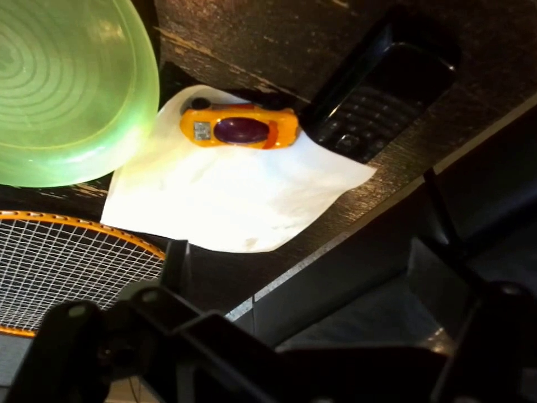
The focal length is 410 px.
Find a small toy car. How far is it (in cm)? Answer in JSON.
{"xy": [244, 125], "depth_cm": 25.4}
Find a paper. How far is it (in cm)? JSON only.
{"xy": [232, 197], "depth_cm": 31.8}
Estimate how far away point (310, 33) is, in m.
0.223
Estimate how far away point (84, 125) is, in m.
0.269
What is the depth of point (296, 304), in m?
0.896
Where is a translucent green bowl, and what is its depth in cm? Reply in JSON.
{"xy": [10, 83], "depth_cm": 24.6}
